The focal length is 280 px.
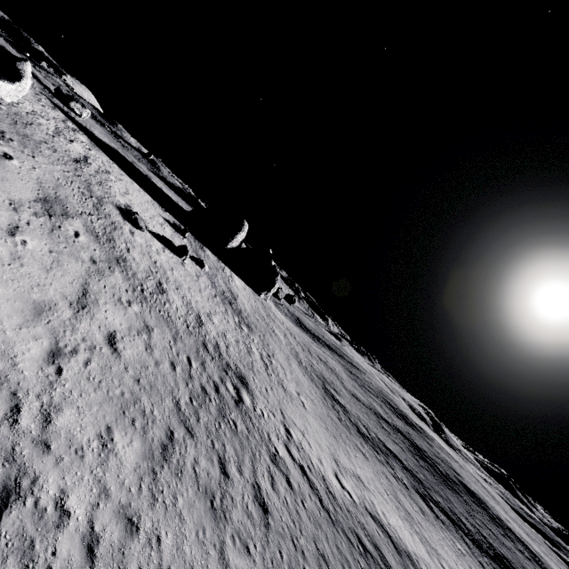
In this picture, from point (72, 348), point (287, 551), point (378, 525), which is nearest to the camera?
point (72, 348)

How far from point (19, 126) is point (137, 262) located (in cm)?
1018

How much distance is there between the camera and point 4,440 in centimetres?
603

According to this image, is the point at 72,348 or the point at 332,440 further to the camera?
the point at 332,440

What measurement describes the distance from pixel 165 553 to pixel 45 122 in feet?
89.2

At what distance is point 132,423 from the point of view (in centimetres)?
909

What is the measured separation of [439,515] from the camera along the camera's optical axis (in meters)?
28.2

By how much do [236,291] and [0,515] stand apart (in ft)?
112

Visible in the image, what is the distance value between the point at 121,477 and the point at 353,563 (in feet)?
38.8

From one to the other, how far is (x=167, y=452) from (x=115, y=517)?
272cm

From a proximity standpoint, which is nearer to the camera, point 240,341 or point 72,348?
point 72,348

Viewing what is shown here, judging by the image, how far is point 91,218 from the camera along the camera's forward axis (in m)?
17.0

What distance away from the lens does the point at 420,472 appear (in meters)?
36.1

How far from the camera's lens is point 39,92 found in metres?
24.2

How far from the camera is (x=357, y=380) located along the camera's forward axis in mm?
66000

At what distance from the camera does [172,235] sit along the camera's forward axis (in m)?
30.0

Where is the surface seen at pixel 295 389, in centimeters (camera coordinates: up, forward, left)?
(-1018, 2748, -107)

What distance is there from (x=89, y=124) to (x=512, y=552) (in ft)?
232

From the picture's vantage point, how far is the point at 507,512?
5356 centimetres

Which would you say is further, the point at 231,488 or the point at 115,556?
the point at 231,488

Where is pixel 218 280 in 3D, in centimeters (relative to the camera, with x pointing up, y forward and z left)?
(49, 3456, 805)

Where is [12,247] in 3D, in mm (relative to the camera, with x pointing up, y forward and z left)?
(1308, 10086, 9660)

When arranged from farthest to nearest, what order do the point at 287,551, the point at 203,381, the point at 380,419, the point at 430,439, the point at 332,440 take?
1. the point at 430,439
2. the point at 380,419
3. the point at 332,440
4. the point at 203,381
5. the point at 287,551
